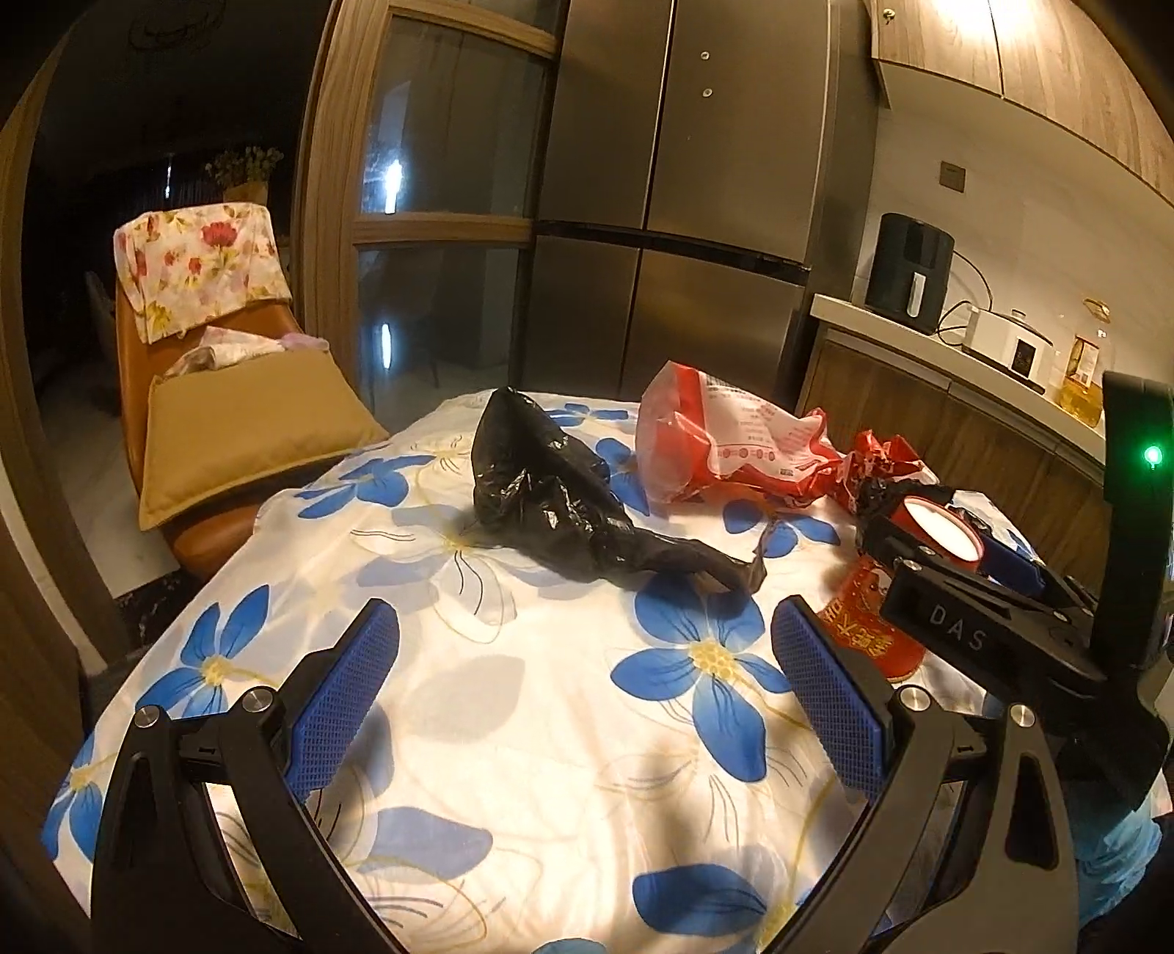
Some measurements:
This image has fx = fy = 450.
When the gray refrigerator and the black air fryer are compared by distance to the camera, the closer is the gray refrigerator.
